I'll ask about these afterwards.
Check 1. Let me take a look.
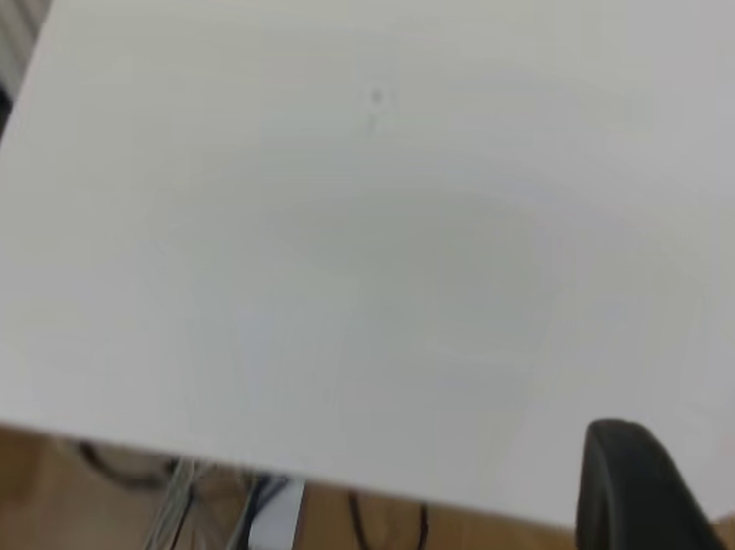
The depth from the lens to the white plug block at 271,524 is 120 cm.
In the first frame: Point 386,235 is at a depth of 51 cm.
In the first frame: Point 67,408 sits 48 cm from the camera.
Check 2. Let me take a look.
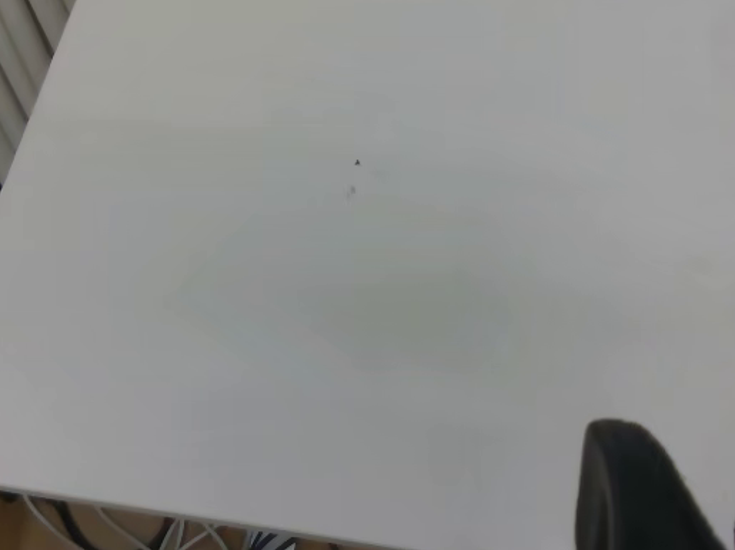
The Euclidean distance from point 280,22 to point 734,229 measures 33 cm.
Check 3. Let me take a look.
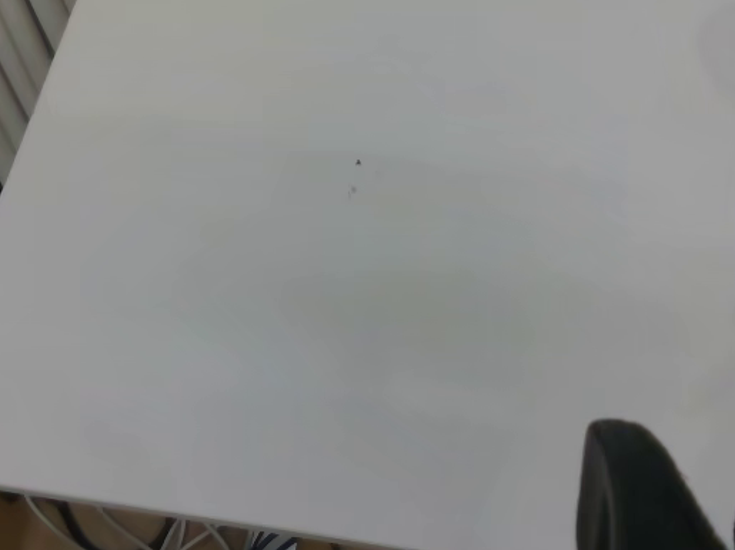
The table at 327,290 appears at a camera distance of 53 cm.
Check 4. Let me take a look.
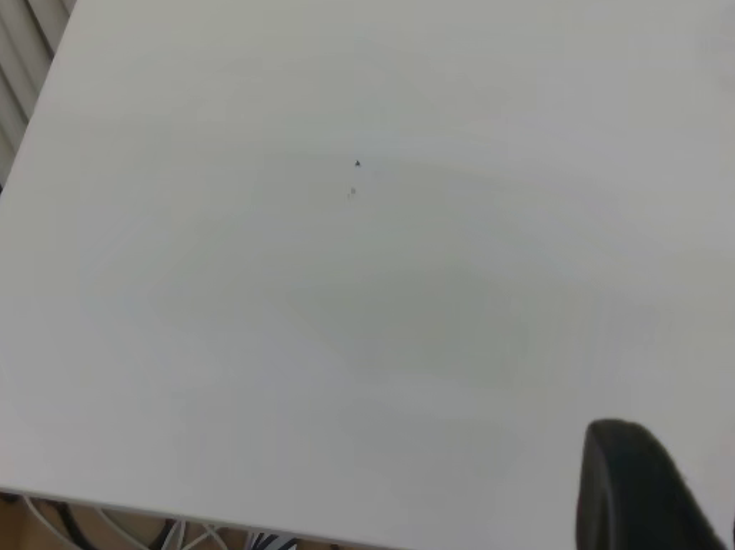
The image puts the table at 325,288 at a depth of 53 cm.
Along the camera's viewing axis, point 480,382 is 50 cm out.
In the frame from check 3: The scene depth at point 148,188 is 56 cm.
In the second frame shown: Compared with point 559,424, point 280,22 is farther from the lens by 13 cm.
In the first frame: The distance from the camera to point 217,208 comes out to 52 cm.
